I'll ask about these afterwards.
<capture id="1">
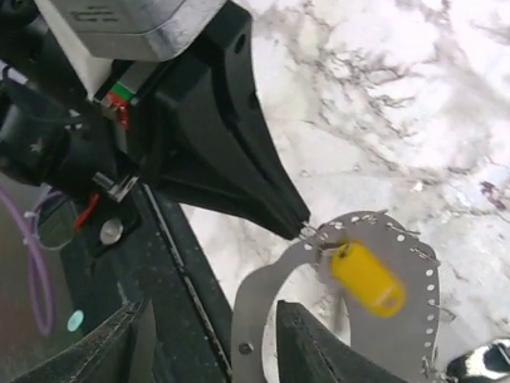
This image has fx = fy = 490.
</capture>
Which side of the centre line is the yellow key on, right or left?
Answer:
right
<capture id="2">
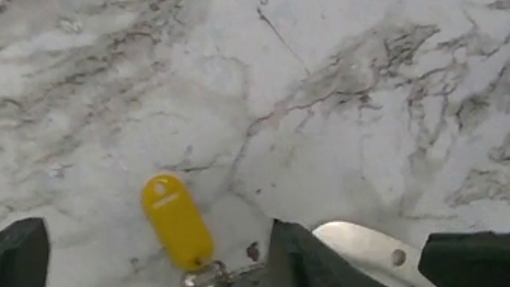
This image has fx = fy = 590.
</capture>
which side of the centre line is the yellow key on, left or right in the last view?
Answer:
left
